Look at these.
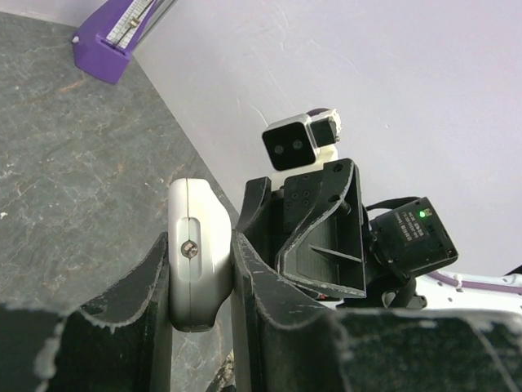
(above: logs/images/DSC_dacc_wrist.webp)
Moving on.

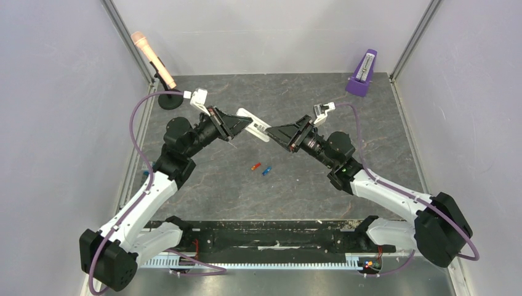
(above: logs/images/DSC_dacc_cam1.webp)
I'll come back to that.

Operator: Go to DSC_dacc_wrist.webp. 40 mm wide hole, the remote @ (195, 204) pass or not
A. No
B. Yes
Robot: B.
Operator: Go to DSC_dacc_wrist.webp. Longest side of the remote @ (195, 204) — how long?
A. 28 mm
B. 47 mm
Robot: B.
